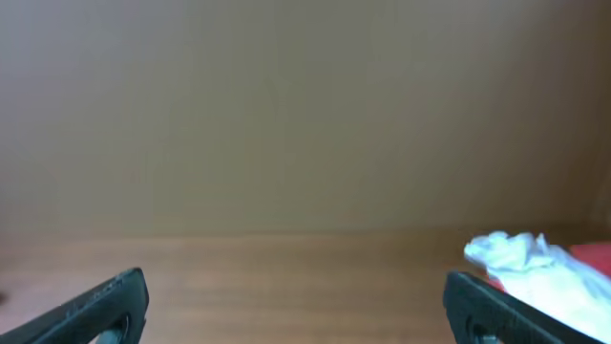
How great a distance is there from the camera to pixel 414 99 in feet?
1.870

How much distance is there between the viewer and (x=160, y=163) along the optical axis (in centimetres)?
65.8

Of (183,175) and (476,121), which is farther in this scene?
(183,175)

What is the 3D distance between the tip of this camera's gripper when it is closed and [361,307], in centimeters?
42.1

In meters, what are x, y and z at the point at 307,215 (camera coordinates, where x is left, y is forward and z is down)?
(-0.011, 0.676, 0.096)

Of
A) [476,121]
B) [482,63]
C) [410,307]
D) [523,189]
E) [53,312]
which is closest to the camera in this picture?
[53,312]

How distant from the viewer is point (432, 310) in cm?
45.1

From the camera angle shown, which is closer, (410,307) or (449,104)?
(410,307)

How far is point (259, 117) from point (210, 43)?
0.156 metres

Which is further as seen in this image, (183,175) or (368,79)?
(183,175)

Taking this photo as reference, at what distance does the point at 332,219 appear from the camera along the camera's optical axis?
675 millimetres

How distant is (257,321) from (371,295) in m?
0.182

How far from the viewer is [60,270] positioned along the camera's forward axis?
2.072 ft

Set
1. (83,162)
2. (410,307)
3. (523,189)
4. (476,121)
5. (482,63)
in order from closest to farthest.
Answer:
(410,307), (482,63), (476,121), (523,189), (83,162)

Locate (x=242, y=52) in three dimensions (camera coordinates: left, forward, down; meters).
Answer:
(0.107, 0.556, -0.214)

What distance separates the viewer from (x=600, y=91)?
54.3cm

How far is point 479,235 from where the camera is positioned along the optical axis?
0.630 metres

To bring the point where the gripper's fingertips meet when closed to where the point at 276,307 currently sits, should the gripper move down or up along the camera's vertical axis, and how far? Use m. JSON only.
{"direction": "down", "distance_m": 0.178}

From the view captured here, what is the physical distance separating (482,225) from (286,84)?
1.649 ft

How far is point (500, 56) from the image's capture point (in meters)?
0.530

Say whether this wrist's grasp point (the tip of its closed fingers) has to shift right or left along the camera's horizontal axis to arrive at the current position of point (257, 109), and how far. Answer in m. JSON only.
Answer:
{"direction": "left", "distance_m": 0.087}

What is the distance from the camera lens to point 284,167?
2.097 feet

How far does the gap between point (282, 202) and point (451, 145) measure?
35.9cm

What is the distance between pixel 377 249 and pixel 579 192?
0.421 m

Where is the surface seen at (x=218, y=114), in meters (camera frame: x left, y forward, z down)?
(0.166, 0.607, -0.112)

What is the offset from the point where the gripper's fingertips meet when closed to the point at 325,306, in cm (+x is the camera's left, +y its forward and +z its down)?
(-3.5, 38.2, 17.3)

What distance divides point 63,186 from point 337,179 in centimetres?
62.0
